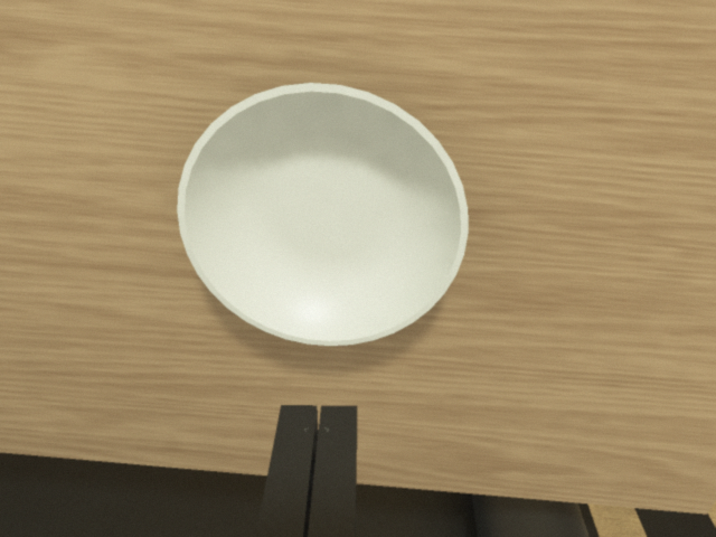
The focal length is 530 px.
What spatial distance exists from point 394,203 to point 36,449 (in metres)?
0.30

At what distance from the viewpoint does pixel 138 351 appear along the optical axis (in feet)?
1.00

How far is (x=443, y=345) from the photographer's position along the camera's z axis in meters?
0.29

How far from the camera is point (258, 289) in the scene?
258 mm

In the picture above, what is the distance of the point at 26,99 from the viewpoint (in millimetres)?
231

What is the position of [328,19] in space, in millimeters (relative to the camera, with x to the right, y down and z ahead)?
(-12, -98, 208)

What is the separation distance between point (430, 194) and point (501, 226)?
0.144ft

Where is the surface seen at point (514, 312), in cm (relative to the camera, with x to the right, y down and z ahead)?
(8.1, 2.3, 27.5)

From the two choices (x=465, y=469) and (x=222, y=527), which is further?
(x=222, y=527)

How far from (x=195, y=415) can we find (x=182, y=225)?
151 millimetres

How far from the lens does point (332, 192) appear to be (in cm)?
24.2

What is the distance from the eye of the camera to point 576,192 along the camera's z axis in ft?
0.79

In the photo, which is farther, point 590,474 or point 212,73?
point 590,474

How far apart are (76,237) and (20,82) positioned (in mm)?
75

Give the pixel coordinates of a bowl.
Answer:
[322, 214]

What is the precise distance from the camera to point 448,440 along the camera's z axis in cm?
32.7

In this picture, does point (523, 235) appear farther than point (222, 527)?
No

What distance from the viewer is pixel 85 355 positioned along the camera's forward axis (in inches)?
12.11
